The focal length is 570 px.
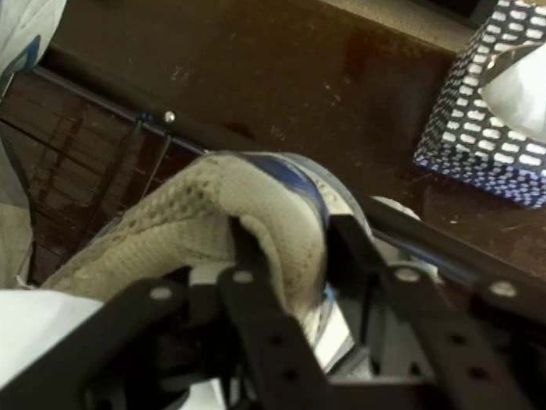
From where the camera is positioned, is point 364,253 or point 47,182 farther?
point 47,182

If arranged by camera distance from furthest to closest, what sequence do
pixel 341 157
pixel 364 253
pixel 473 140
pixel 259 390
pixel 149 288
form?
pixel 341 157
pixel 473 140
pixel 364 253
pixel 149 288
pixel 259 390

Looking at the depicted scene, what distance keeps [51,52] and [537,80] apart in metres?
0.317

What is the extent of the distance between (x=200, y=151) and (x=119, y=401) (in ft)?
0.539

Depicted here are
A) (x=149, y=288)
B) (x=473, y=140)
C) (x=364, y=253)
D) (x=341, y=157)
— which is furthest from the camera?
(x=341, y=157)

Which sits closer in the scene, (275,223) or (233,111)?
(275,223)

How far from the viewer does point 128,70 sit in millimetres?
589

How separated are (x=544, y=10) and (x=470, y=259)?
0.269 metres

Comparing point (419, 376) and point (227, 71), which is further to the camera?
point (227, 71)

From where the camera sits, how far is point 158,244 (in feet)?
0.539

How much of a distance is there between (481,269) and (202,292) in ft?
0.461

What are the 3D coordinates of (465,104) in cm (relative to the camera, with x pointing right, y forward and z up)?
(13.5, 42.7, 7.2)

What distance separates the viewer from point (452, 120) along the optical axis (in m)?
0.427

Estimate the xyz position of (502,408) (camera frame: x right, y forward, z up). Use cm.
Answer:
(3.1, 8.5, -2.8)

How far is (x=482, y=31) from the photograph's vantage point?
1.452 feet

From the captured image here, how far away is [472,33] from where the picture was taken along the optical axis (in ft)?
4.418

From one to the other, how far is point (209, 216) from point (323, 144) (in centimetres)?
41.4

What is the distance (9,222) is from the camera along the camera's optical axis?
0.238 metres

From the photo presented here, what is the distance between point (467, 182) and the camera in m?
0.541

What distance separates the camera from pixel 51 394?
88mm

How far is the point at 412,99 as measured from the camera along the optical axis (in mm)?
559

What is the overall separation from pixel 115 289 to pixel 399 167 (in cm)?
42.8

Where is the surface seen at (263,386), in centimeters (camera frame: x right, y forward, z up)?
(-0.2, 8.8, -2.7)
